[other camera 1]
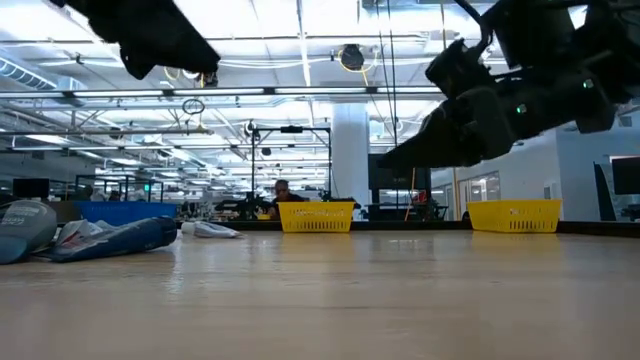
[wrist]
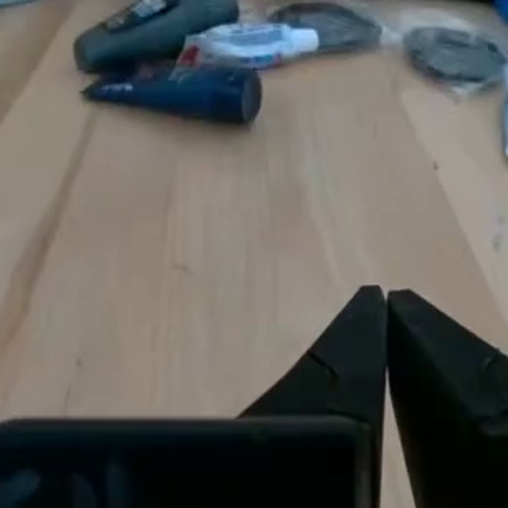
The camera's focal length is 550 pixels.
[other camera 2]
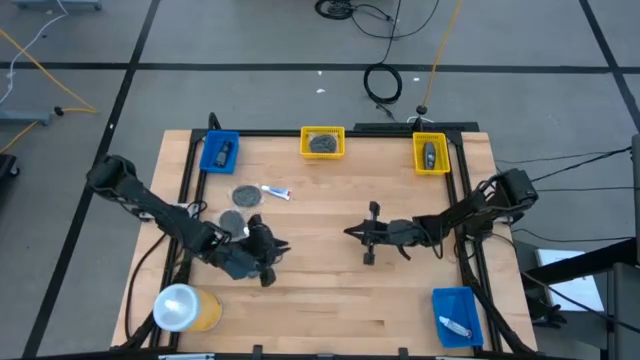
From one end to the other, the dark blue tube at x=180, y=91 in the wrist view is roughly 9.9 centimeters.
